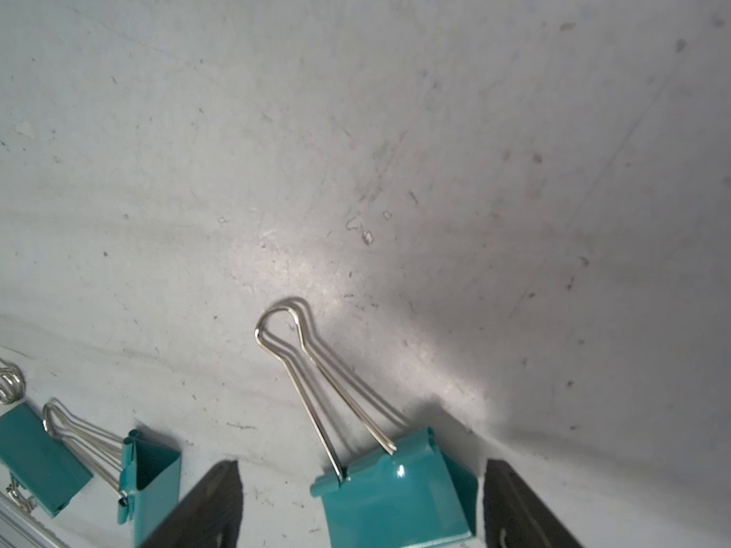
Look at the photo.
Am I, at my fingertips, closer than 3.7 centimeters to the teal binder clip seen at (398, 501)?
yes
